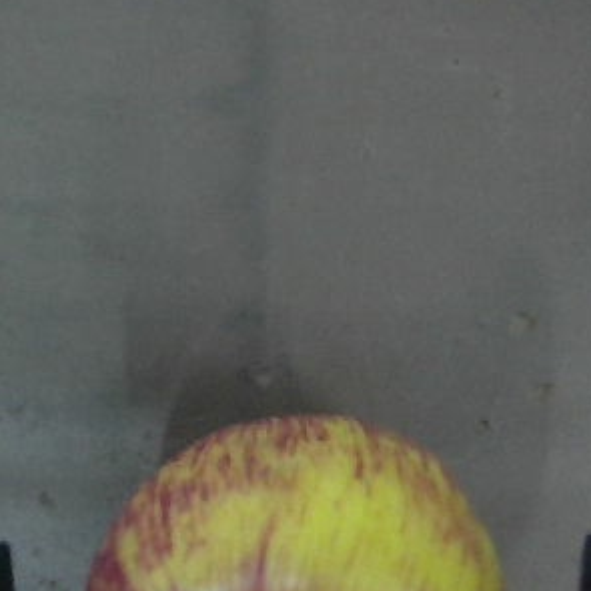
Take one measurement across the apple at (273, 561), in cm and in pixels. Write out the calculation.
Real span: about 5.5 cm
Edge pixels: (95, 561), (497, 561)
Span in pixels = 497 - 95 = 402 px
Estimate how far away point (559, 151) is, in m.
0.165
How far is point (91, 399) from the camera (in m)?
0.171
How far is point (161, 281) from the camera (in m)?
0.168
